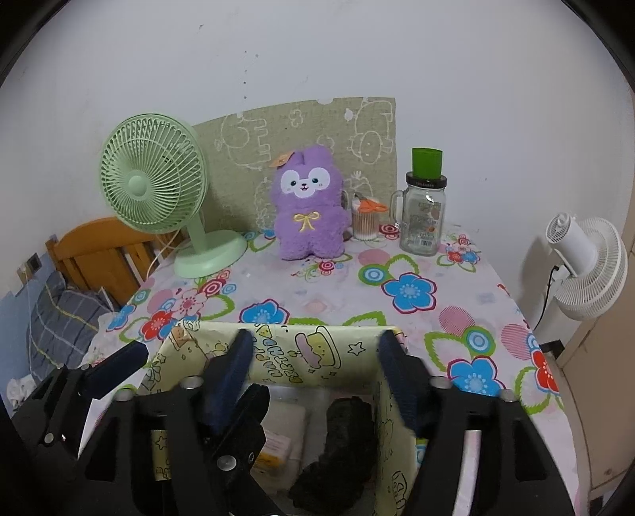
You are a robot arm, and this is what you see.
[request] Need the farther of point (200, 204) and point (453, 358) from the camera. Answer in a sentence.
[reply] Of point (200, 204) and point (453, 358), the more distant from the viewpoint is point (200, 204).
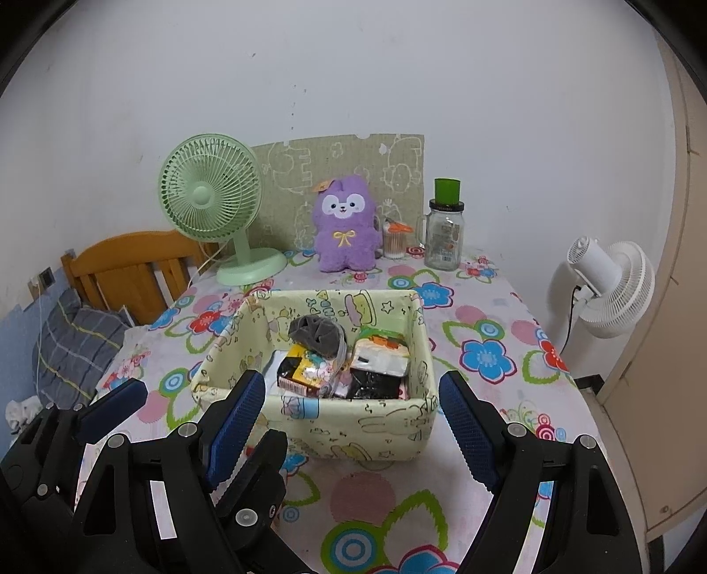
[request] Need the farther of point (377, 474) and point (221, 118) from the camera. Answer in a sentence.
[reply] Of point (377, 474) and point (221, 118), the more distant from the viewpoint is point (221, 118).
